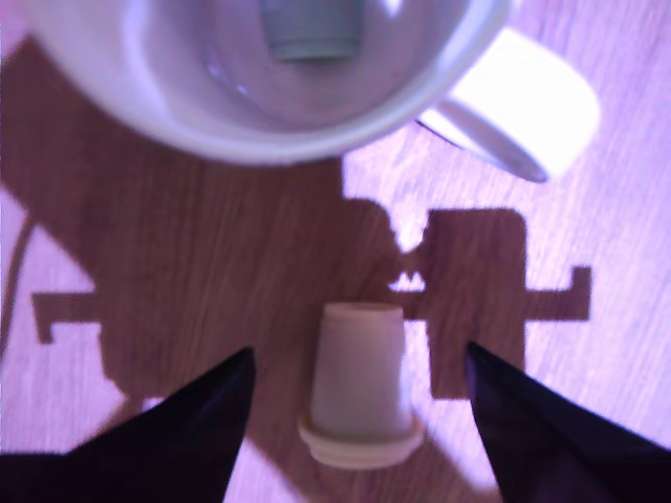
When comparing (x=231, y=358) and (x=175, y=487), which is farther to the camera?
(x=231, y=358)

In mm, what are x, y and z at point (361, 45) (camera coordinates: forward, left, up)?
(137, -6, 61)

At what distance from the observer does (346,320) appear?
0.137m

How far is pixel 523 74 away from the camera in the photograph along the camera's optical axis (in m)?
0.078

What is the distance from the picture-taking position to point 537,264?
5.94 inches

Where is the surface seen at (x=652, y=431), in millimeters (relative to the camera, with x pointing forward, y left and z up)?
(158, -105, -59)

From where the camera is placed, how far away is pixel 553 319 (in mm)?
154

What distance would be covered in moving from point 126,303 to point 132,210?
0.105 feet

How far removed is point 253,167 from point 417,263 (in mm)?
61

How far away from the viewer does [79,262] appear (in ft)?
0.525

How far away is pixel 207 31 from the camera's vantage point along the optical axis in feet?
0.457

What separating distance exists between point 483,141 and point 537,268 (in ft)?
0.191

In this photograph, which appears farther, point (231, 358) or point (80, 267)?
point (80, 267)

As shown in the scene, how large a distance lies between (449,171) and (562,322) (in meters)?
0.061

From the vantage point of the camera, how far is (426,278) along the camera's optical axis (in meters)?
0.154

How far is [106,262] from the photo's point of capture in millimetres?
159

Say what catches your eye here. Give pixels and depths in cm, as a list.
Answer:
- grey-teal capsule [310, 30]: 12.6 cm
- pale capsule [359, 386]: 13.3 cm

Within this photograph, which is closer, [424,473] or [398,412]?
[398,412]
